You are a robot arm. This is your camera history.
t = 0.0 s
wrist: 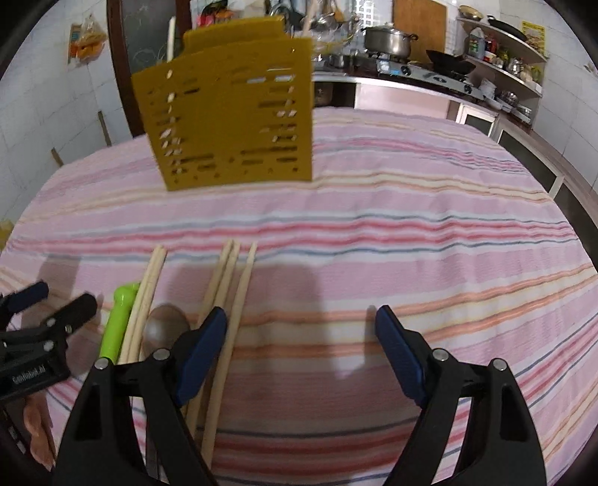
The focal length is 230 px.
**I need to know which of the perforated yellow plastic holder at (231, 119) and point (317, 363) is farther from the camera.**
My answer is the perforated yellow plastic holder at (231, 119).

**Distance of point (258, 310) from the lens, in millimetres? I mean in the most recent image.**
Roughly 123 millimeters.

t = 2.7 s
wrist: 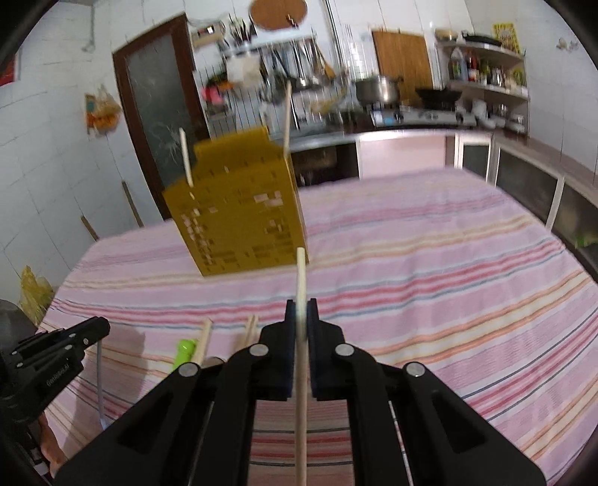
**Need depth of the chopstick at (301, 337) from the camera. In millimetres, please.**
Estimated at 109 millimeters.

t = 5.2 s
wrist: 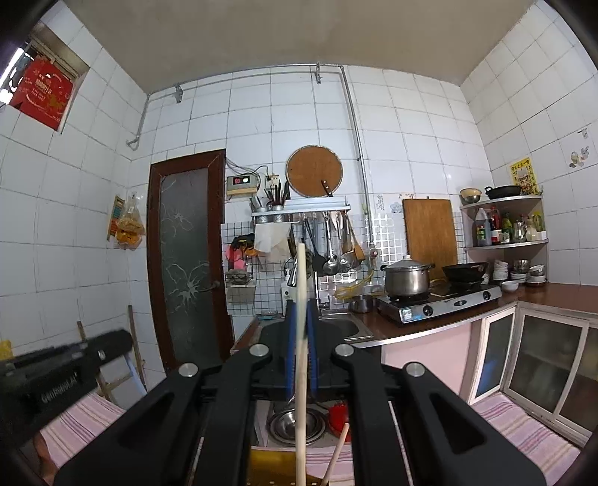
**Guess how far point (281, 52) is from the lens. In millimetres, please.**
Somewhere near 1325 millimeters.

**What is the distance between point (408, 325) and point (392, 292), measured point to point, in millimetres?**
Best guess: 203 millimeters.

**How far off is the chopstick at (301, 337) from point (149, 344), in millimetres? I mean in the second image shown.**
Just about 218 millimeters.

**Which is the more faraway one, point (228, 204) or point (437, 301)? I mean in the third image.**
Looks like point (228, 204).

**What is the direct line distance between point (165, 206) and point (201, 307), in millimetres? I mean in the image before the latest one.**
It's about 1726 millimeters.

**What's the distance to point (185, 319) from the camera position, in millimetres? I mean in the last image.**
About 1426 millimeters from the camera.

